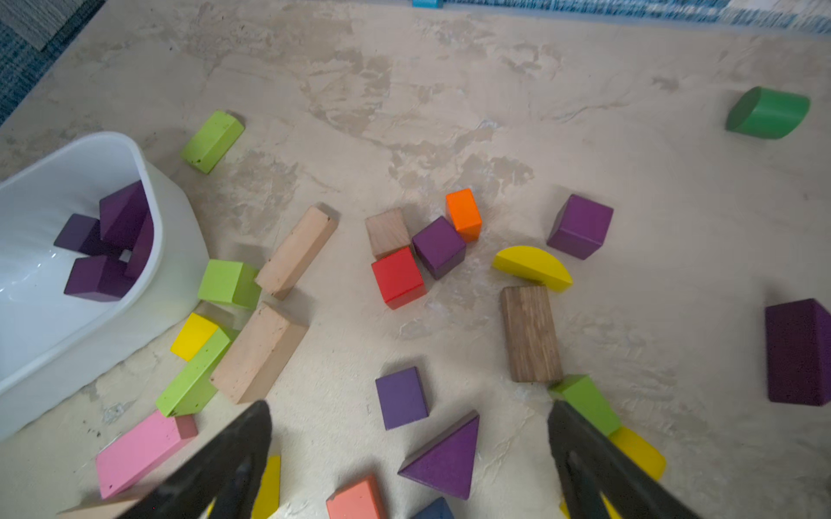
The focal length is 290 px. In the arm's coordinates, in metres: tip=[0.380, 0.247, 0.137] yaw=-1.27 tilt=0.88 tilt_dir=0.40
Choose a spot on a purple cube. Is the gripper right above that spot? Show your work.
Purple cube: at (401, 398)
Spot straight below the gripper: (433, 408)
Offset right in the image ≈ -0.021 m
Offset up in the image ≈ 0.006 m
Image right, in the arm's axes = (cos(yaw), sin(yaw)) = (cos(-1.27), sin(-1.27)) = (0.296, -0.955)
Image up, in the arm's axes = (-sin(yaw), cos(yaw)) = (0.955, 0.296)
Move = offset right × image right + offset up × image up = -0.021 × (0.296, -0.955) + 0.006 × (0.955, 0.296) = (0.000, 0.022) m
Target = tip + move = (0.380, 0.247) + (0.000, 0.022) = (0.380, 0.269) m
Length of the move = √(0.000² + 0.022²) = 0.022 m
Lined up (within 0.02 m)? 0.022 ≥ 0.02, so no
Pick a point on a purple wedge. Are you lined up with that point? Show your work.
Purple wedge: at (445, 459)
Spot straight below the gripper: (433, 408)
Offset right in the image ≈ 0.007 m
Offset up in the image ≈ -0.024 m
Image right, in the arm's axes = (cos(yaw), sin(yaw)) = (cos(-1.27), sin(-1.27)) = (0.296, -0.955)
Image up, in the arm's axes = (-sin(yaw), cos(yaw)) = (0.955, 0.296)
Move = offset right × image right + offset up × image up = 0.007 × (0.296, -0.955) + (-0.024) × (0.955, 0.296) = (-0.021, -0.014) m
Target = tip + move = (0.380, 0.247) + (-0.021, -0.014) = (0.359, 0.233) m
Length of the move = √((-0.021)² + (-0.014)²) = 0.025 m
Lined up (within 0.02 m)? 0.025 ≥ 0.02, so no
